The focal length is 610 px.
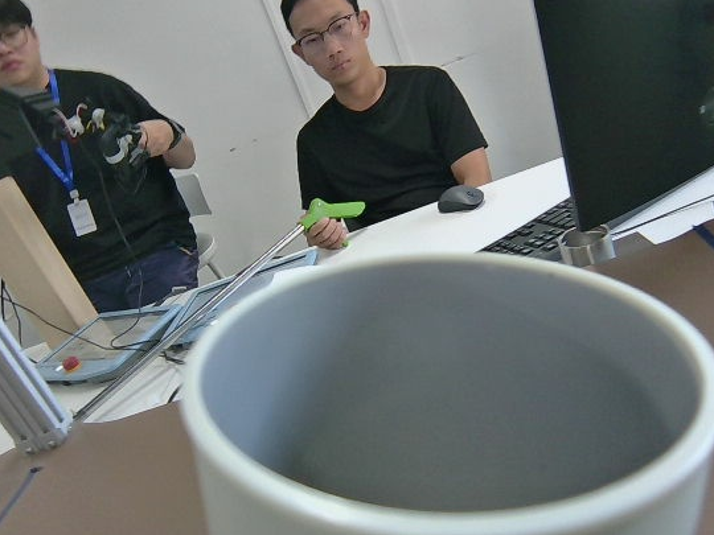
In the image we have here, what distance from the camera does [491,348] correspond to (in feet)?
0.492

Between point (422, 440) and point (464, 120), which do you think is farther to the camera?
point (464, 120)

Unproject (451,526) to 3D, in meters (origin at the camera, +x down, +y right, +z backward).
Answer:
(0.033, 0.012, -0.078)

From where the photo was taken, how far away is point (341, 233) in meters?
1.297

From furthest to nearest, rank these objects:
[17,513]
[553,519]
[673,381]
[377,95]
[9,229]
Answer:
[377,95] > [9,229] > [17,513] > [673,381] > [553,519]

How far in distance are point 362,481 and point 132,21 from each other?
8.336 ft

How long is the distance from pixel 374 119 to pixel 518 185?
41.9 cm

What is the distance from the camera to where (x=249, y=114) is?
2.471 meters

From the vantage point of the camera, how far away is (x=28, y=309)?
55.34 inches

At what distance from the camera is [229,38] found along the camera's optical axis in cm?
236.0

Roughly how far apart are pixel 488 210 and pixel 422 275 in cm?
106.1

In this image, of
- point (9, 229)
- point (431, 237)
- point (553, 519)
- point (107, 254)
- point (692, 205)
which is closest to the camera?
point (553, 519)

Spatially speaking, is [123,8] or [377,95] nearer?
[377,95]

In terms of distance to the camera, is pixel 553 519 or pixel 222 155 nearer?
pixel 553 519

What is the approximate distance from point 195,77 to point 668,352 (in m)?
2.522

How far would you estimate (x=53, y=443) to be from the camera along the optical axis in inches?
29.82

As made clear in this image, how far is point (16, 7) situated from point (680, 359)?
6.028 feet

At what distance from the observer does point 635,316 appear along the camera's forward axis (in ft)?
0.407

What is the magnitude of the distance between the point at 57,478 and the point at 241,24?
2.010 m

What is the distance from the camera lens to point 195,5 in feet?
7.593

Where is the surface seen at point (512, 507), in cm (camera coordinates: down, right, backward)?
(6.0, 3.8, -15.1)

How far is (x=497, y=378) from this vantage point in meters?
0.152

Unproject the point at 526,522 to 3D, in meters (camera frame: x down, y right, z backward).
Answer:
(0.033, 0.022, -0.079)
